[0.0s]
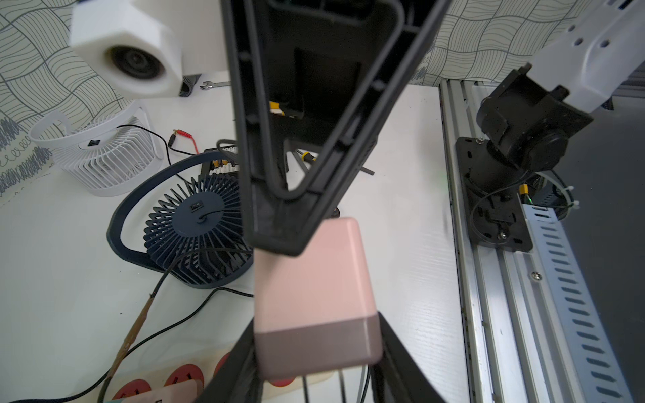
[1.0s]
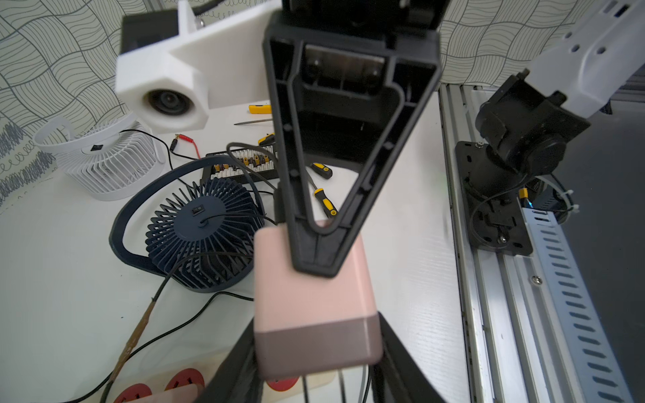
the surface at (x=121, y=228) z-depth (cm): 23
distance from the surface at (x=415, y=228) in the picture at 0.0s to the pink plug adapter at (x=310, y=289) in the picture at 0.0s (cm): 28
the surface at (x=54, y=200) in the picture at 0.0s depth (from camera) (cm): 38
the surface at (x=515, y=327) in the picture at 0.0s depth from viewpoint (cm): 24
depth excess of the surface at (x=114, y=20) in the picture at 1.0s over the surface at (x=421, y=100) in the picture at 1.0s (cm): 42
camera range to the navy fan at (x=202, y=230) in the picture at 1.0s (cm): 26
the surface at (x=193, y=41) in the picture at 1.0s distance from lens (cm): 10
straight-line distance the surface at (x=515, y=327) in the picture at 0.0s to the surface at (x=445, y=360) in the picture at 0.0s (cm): 9
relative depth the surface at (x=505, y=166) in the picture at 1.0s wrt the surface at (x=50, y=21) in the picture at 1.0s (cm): -13
